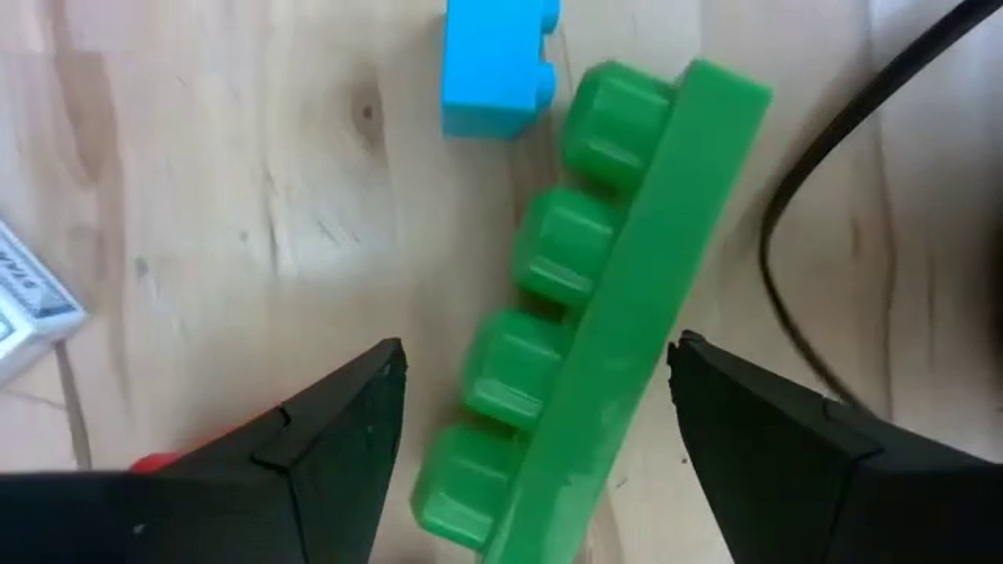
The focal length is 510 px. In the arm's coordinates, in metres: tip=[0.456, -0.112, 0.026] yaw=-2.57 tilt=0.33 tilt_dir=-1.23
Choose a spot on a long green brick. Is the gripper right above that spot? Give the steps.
Long green brick: at (596, 298)
Spot straight below the gripper: (547, 364)
Gap right in the image ≈ 0.009 m
Gap up in the image ≈ 0.014 m
Image right, in the arm's axes = (cos(yaw), sin(yaw)) = (cos(-2.57), sin(-2.57)) = (-0.841, -0.541)
Image up, in the arm's axes = (-sin(yaw), cos(yaw)) = (0.541, -0.841)
Move = gap right · image right + gap up · image up = 0.009 · (-0.841, -0.541) + 0.014 · (0.541, -0.841) = (0.000, -0.017) m
New position = tip + move = (0.456, -0.112) + (0.000, -0.017) = (0.456, -0.129) m
Length of the move = √(0.000² + (-0.017)²) = 0.017 m
Lined up (within 0.02 m)? 0.017 < 0.02, so yes
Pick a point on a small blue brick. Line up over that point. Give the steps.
Small blue brick: at (494, 71)
Spot straight below the gripper: (547, 364)
Gap right in the image ≈ -0.012 m
Gap up in the image ≈ 0.060 m
Image right, in the arm's axes = (cos(yaw), sin(yaw)) = (cos(-2.57), sin(-2.57)) = (-0.841, -0.541)
Image up, in the arm's axes = (-sin(yaw), cos(yaw)) = (0.541, -0.841)
Move = gap right · image right + gap up · image up = -0.012 · (-0.841, -0.541) + 0.060 · (0.541, -0.841) = (0.043, -0.044) m
New position = tip + move = (0.456, -0.112) + (0.043, -0.044) = (0.499, -0.156) m
Length of the move = √(0.043² + (-0.044)²) = 0.062 m
Already lined up (within 0.02 m)? 0.062 ≥ 0.02, so no
